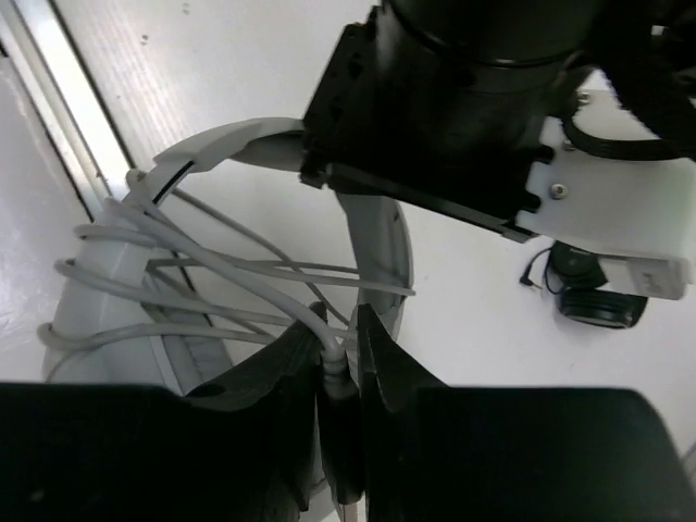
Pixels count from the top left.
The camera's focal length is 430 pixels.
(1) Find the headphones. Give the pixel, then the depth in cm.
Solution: x=87, y=315, 14.2 centimetres
